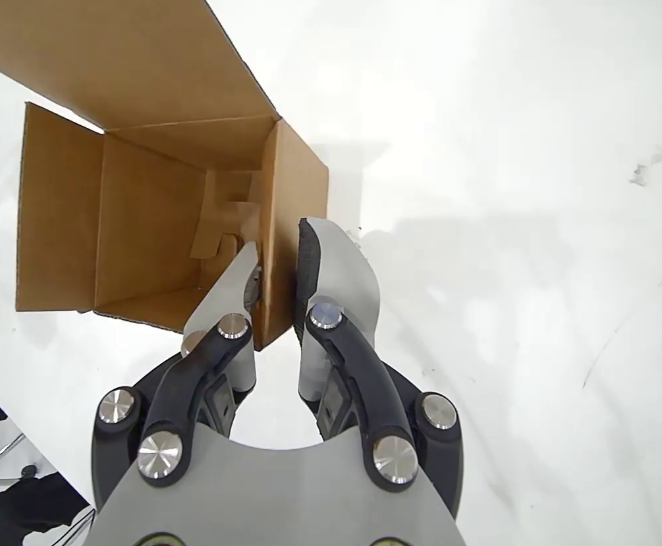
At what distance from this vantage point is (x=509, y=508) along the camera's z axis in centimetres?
16.6

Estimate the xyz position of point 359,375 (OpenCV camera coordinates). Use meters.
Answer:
(0.006, 0.024, 0.076)

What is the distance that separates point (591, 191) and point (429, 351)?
107 mm

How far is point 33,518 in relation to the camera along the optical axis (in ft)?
1.849

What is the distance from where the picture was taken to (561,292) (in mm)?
154

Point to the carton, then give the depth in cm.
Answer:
[151, 211], 16.2 cm

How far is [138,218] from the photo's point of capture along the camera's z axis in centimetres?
15.8

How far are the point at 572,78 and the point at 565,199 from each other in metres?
0.058

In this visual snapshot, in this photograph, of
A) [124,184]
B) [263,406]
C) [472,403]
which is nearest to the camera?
[124,184]

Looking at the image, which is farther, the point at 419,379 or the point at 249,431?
the point at 249,431

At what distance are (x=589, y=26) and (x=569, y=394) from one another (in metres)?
0.173

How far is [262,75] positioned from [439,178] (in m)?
0.126

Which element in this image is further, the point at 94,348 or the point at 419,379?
the point at 94,348

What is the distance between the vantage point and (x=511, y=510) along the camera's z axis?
0.166m

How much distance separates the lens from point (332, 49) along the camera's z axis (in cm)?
17.1

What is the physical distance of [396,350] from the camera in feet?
0.577

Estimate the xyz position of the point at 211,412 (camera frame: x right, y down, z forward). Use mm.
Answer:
(-29, 33, 76)

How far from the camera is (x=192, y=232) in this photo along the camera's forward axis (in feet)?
0.621
